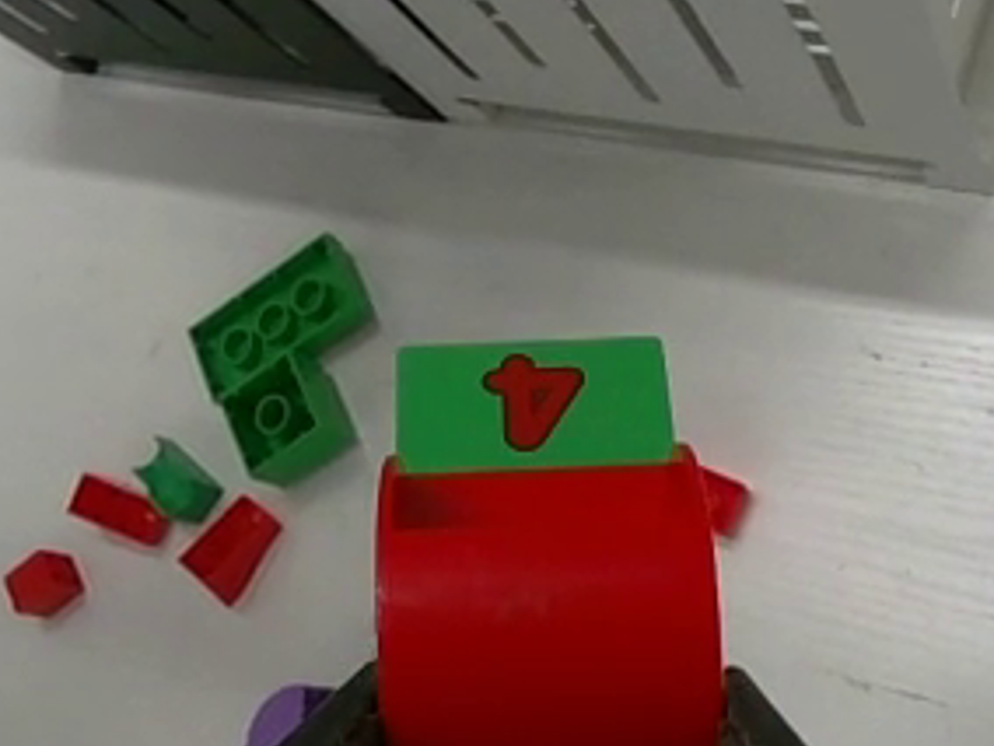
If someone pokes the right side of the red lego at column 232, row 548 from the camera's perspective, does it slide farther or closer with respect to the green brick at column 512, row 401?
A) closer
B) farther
B)
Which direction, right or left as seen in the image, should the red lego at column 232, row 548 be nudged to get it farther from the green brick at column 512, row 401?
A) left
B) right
A)
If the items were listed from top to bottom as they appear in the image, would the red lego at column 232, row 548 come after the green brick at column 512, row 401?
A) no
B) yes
B)
